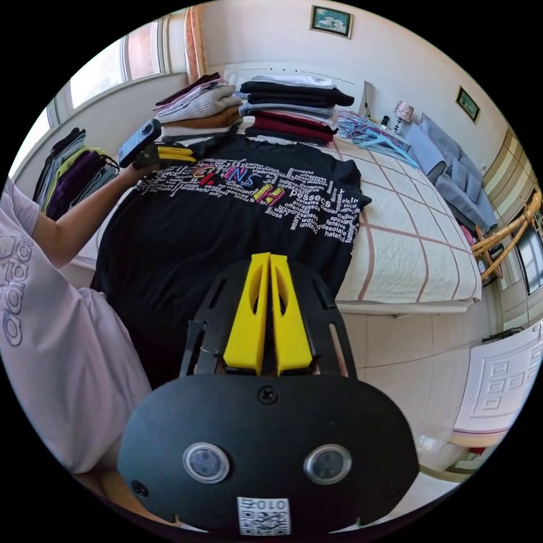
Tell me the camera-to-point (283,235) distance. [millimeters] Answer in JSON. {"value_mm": 274}
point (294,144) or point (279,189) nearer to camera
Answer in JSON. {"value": "point (279,189)"}
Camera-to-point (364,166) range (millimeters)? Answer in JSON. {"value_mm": 421}
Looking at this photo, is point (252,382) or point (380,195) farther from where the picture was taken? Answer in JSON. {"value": "point (380,195)"}
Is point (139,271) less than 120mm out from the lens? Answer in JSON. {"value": false}
